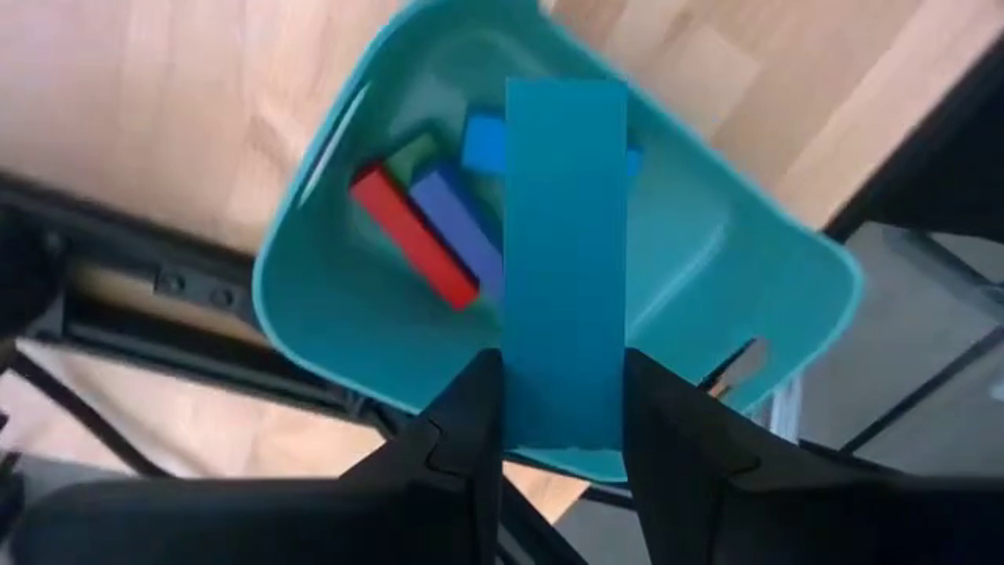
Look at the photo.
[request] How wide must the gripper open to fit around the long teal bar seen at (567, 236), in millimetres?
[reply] approx. 22 millimetres
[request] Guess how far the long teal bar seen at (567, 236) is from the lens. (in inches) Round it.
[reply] approx. 4 inches
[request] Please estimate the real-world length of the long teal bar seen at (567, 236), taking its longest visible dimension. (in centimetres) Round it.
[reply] approx. 7 centimetres
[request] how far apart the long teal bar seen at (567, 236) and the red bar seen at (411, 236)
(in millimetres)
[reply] approx. 141 millimetres
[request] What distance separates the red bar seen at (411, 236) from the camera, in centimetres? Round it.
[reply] approx. 22 centimetres
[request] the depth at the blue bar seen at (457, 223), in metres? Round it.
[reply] approx. 0.22 metres
